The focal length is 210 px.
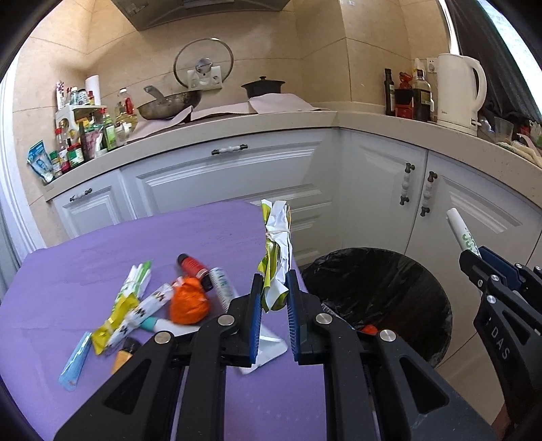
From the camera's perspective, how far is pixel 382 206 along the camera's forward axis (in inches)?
23.51

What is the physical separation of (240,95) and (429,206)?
1.08 meters

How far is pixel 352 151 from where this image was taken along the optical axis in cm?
67.5

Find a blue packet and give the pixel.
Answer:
(74, 360)

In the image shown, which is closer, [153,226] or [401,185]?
[153,226]

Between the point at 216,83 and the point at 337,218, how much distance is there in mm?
947

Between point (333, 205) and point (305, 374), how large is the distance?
802mm

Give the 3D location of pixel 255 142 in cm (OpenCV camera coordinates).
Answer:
(-6.2, -28.3, 64.8)

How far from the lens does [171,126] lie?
1.935 feet

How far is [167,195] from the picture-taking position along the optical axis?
0.65 m

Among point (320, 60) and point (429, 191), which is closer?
point (429, 191)

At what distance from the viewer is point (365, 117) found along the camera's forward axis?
529 mm

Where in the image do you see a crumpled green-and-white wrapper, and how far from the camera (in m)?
(277, 251), 0.127 m

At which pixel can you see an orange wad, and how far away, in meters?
[187,301], 0.177 meters

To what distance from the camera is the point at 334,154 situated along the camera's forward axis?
75.1cm

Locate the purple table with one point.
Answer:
[101,247]

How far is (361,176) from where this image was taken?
0.67 m

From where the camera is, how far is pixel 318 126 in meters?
0.66

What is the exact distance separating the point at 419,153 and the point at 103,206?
100.0cm

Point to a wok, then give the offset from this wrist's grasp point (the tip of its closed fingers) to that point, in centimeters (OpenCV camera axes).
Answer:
(170, 104), offset (-40.9, -52.1, 50.8)

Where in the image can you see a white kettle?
(457, 91)

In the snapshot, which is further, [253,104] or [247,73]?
[247,73]

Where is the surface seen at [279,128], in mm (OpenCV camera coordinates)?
(19, -331, 632)
